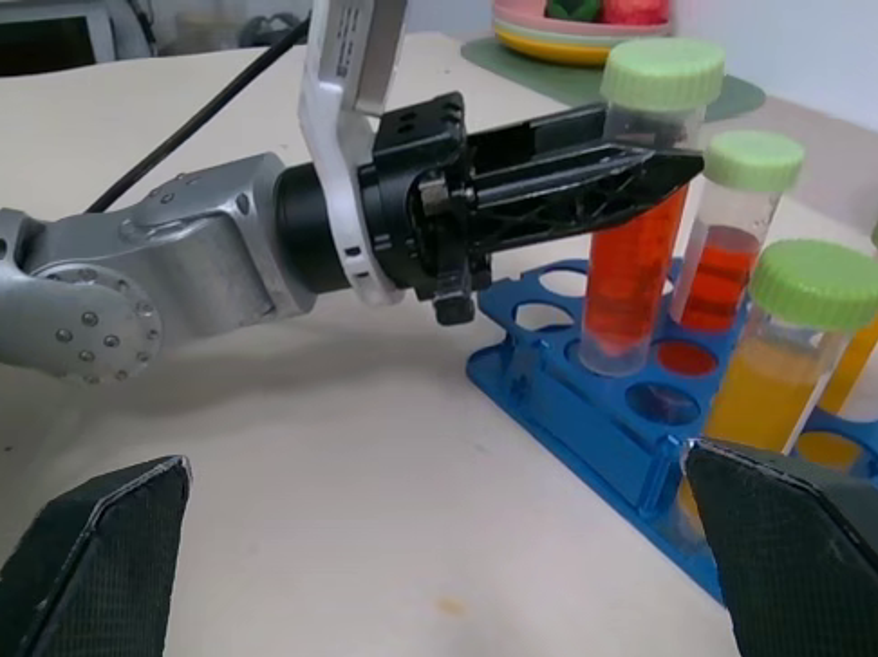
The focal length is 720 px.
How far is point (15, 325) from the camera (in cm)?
25.3
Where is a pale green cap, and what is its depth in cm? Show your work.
Pixel: (651, 73)
Edges: (604, 74), (723, 74)
Apparent size = 723 - 604 = 119 px
Actual size: about 3.6 cm
Depth = focal length * actual size / apparent size = 720 * 3.6 / 119 = 21.8 cm
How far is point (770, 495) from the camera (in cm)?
8.0
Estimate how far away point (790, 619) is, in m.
0.076
